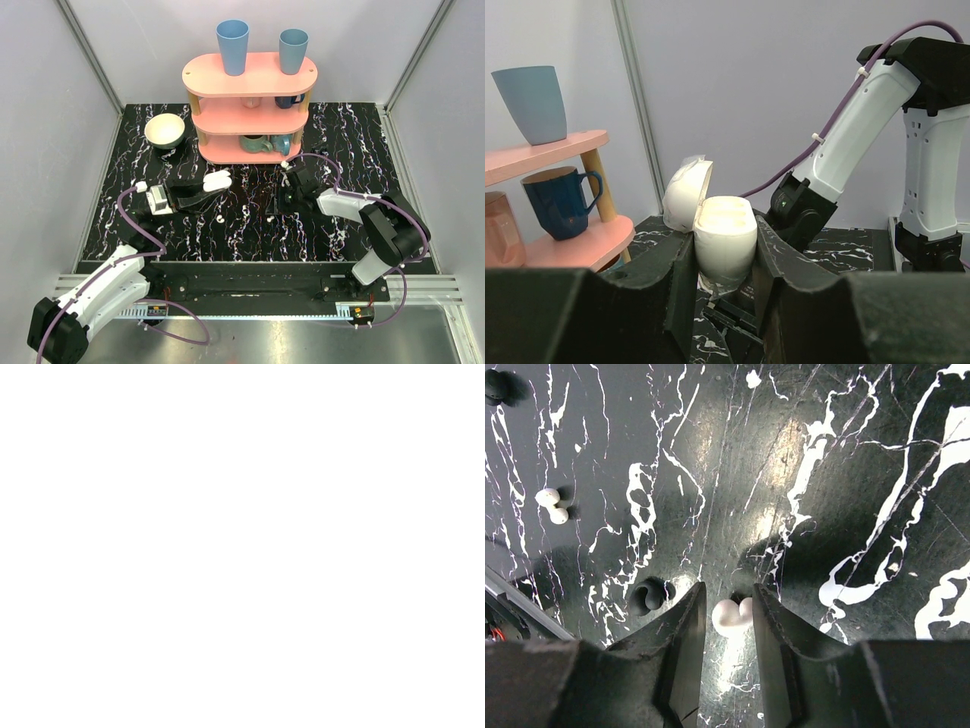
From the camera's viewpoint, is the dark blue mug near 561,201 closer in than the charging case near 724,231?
No
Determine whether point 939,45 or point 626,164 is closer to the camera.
Point 939,45
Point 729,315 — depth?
386 mm
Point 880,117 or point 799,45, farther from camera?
Point 799,45
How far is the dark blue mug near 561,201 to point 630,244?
427 mm
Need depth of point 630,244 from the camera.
862 mm
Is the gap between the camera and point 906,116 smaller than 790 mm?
Yes
